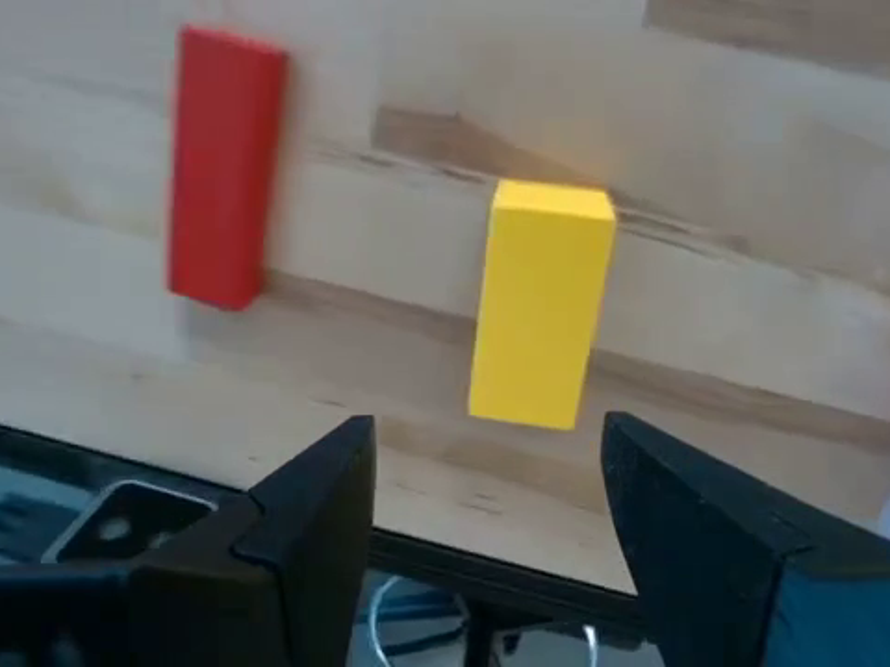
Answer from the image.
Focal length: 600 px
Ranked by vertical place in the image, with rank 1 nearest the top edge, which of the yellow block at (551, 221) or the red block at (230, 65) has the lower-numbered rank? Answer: the red block
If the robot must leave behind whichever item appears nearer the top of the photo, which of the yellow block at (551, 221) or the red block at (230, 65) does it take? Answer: the yellow block
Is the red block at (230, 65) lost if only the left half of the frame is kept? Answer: no
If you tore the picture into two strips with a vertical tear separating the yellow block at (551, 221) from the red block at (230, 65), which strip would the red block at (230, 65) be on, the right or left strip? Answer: left
